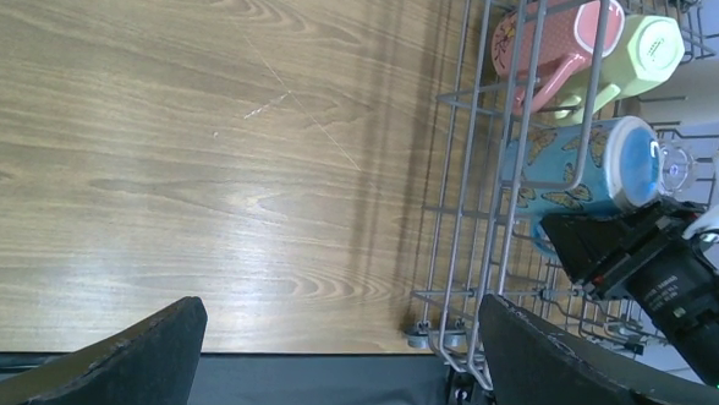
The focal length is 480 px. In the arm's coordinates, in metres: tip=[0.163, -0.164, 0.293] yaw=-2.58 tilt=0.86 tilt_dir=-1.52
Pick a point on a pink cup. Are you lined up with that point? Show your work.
Pink cup: pixel (569, 29)
Going straight down, the gripper lands at: (173, 226)
Error right in the picture ≈ 0.313 m
Error up in the picture ≈ 0.163 m
Picture right, in the arm's axes = (cos(yaw), sin(yaw)) = (cos(-2.58), sin(-2.58)) = (-0.846, -0.533)
Picture up, in the arm's axes = (-sin(yaw), cos(yaw)) = (0.533, -0.846)
Move = error right · picture right + error up · picture up = 0.313 · (-0.846, -0.533) + 0.163 · (0.533, -0.846) = (-0.178, -0.305) m
New position = tip + move = (0.163, -0.164) + (-0.178, -0.305) = (-0.015, -0.469) m
Length of the move = √((-0.178)² + (-0.305)²) = 0.353 m
Lined up (within 0.02 m)? 0.353 ≥ 0.02, so no
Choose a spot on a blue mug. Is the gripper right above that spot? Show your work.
Blue mug: pixel (620, 176)
Going straight down, the gripper lands at: (173, 226)
Error right in the picture ≈ 0.321 m
Error up in the picture ≈ 0.038 m
Picture right, in the arm's axes = (cos(yaw), sin(yaw)) = (cos(-2.58), sin(-2.58)) = (-0.846, -0.533)
Picture up, in the arm's axes = (-sin(yaw), cos(yaw)) = (0.533, -0.846)
Move = error right · picture right + error up · picture up = 0.321 · (-0.846, -0.533) + 0.038 · (0.533, -0.846) = (-0.251, -0.203) m
New position = tip + move = (0.163, -0.164) + (-0.251, -0.203) = (-0.088, -0.367) m
Length of the move = √((-0.251)² + (-0.203)²) = 0.323 m
Lined up (within 0.02 m)? 0.323 ≥ 0.02, so no
